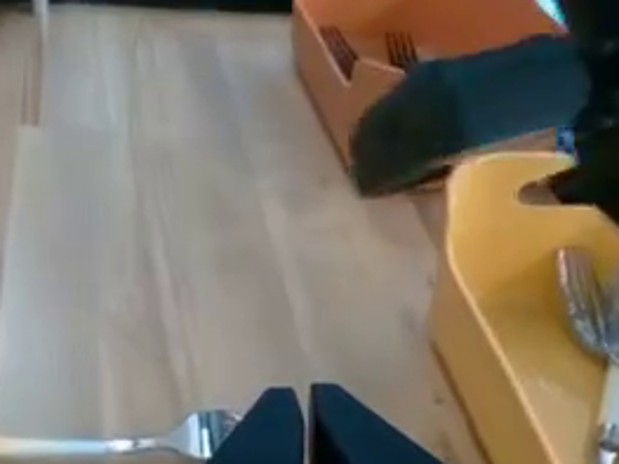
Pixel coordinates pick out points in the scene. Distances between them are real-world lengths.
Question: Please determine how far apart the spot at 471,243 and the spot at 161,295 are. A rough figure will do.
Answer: Close to 14 centimeters.

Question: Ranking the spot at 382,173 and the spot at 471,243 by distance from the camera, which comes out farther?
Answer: Looks like the spot at 471,243.

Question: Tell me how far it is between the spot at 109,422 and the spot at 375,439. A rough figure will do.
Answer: Around 23 centimeters, point to point.

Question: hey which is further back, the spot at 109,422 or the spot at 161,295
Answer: Looks like the spot at 161,295.

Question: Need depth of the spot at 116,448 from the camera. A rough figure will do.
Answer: Close to 28 centimeters.

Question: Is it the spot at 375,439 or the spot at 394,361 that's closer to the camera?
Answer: Going with the spot at 375,439.

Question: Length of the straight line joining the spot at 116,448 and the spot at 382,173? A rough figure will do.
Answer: approx 17 centimeters

